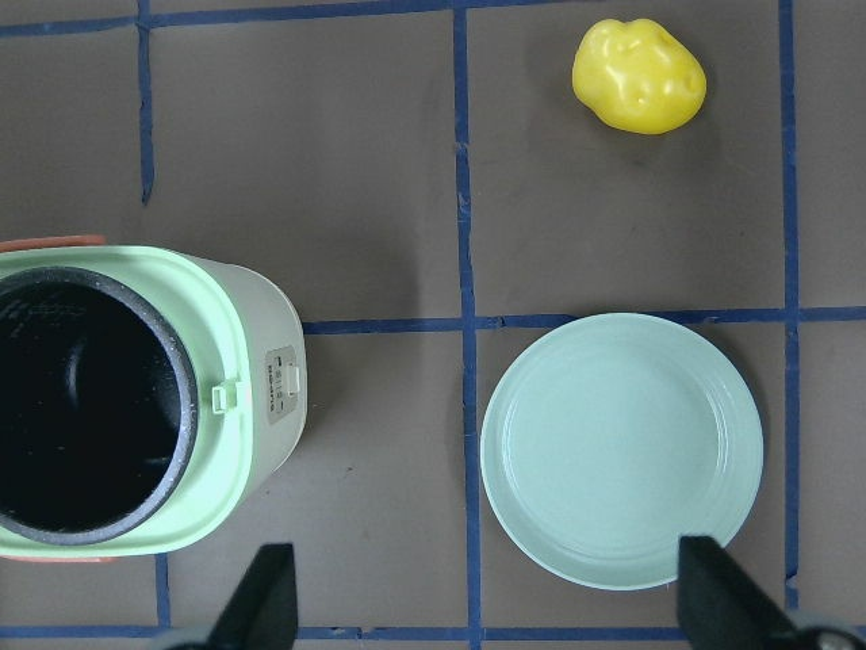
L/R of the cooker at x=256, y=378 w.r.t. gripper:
Left
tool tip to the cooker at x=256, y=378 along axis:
18.0 centimeters
